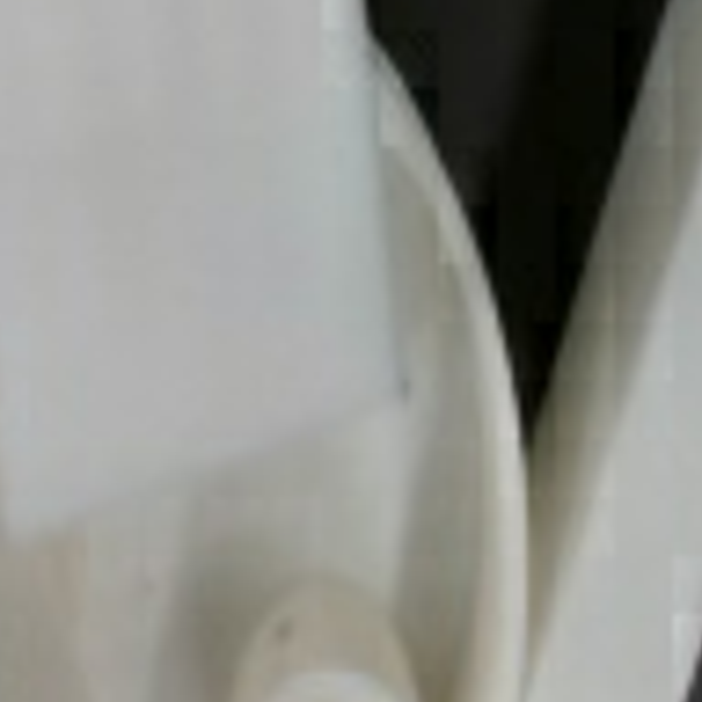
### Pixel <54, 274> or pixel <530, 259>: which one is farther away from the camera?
Out of pixel <54, 274> and pixel <530, 259>, the one further from the camera is pixel <530, 259>.

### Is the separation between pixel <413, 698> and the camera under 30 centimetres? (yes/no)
yes

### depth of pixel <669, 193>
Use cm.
From the lens, pixel <669, 193> is about 16.7 centimetres away.

